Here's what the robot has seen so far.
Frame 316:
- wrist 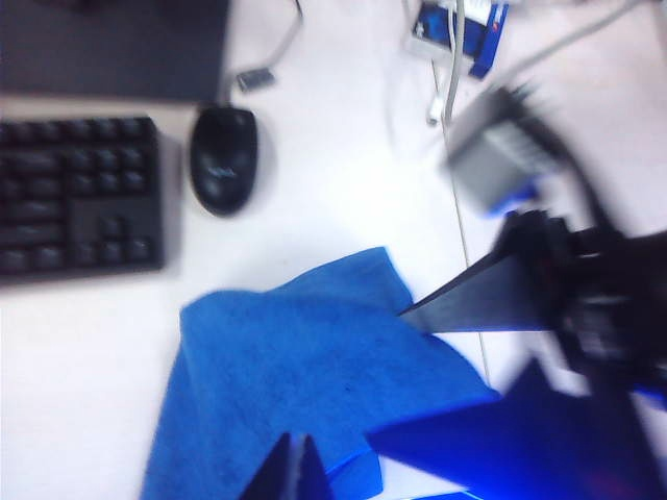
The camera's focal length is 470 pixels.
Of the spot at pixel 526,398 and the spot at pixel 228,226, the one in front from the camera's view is the spot at pixel 526,398.
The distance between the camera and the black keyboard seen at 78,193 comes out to 39 centimeters.
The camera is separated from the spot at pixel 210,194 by 42 centimeters.
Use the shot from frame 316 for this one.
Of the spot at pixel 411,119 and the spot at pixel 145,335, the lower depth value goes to the spot at pixel 145,335.
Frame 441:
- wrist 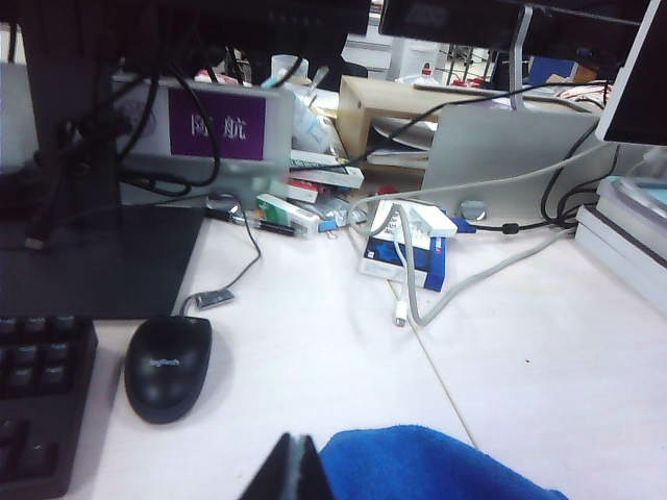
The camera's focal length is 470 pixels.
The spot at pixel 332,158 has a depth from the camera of 72 centimeters.
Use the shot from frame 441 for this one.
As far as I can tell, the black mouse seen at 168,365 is 35 centimeters from the camera.
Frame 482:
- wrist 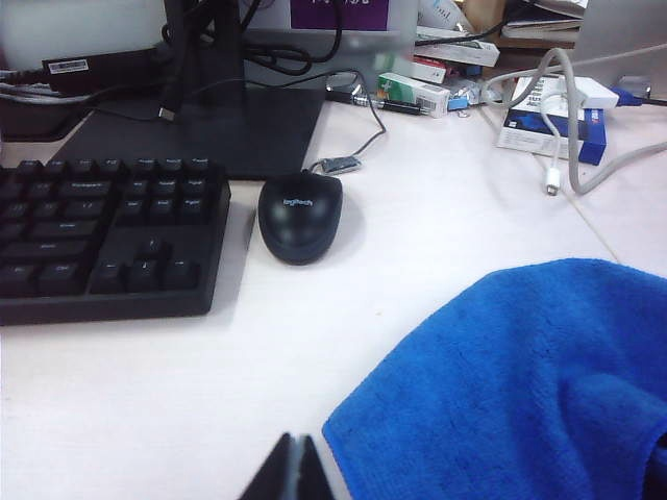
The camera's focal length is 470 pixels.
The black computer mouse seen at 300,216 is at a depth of 32 centimeters.
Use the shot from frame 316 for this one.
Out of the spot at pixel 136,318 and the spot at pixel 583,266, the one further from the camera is the spot at pixel 136,318.
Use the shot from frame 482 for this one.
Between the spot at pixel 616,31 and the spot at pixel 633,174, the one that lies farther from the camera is the spot at pixel 616,31.
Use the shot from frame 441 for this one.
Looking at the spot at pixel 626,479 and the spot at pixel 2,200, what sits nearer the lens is the spot at pixel 626,479.
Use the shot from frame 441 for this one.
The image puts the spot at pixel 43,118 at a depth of 47 centimeters.
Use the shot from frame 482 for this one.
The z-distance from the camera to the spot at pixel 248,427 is 23 centimeters.
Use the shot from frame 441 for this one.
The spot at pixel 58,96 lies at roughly 46 centimeters from the camera.
